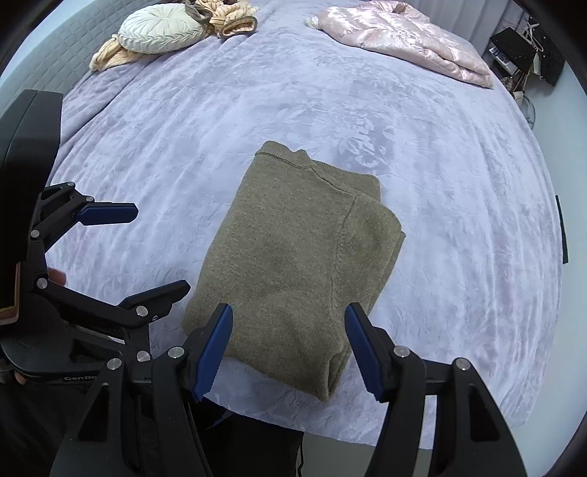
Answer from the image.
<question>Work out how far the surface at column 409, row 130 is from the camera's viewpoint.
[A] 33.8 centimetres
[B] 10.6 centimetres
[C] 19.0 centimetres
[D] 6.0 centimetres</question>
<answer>[A] 33.8 centimetres</answer>
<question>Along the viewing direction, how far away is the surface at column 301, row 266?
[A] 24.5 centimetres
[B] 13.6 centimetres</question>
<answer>[A] 24.5 centimetres</answer>
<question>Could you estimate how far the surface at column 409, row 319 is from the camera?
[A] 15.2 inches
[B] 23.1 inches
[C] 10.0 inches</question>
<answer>[C] 10.0 inches</answer>
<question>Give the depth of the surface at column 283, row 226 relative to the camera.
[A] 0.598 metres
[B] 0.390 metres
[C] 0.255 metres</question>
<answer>[C] 0.255 metres</answer>
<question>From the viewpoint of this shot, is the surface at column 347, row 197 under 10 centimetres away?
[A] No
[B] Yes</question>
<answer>[A] No</answer>
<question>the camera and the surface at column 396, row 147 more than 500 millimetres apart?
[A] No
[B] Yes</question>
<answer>[A] No</answer>
